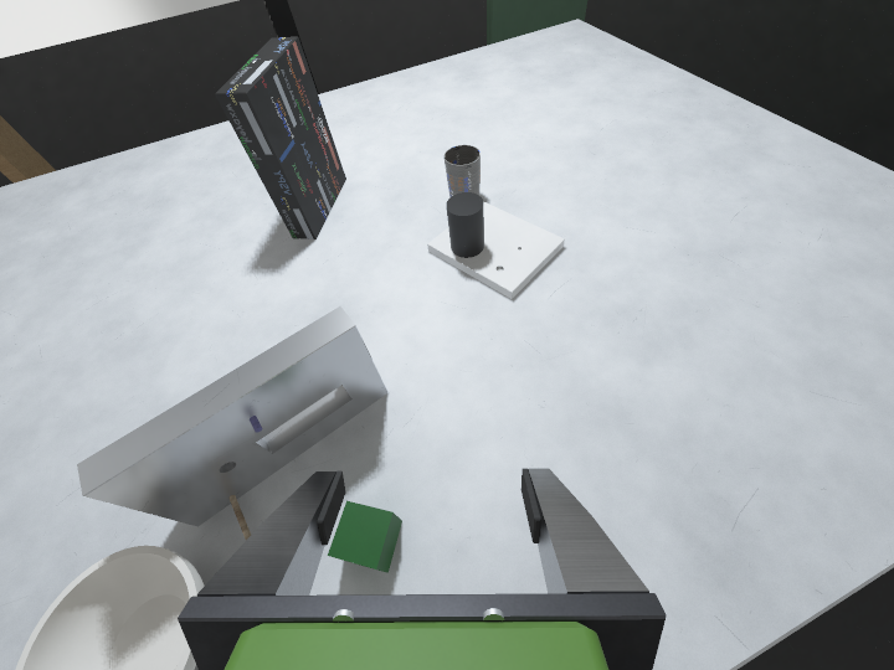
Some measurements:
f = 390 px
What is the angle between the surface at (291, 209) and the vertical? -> 0 degrees
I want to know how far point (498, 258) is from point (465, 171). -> 103 mm
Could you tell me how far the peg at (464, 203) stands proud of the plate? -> 51 mm
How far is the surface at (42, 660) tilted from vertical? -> 14 degrees
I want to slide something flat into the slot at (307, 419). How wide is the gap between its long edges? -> 24 mm
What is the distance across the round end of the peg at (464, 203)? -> 34 mm
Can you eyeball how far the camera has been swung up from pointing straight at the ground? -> 35 degrees
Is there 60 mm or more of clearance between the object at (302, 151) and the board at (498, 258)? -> Yep
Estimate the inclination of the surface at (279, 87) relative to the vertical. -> 0 degrees
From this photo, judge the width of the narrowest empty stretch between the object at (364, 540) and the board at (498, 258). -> 209 mm
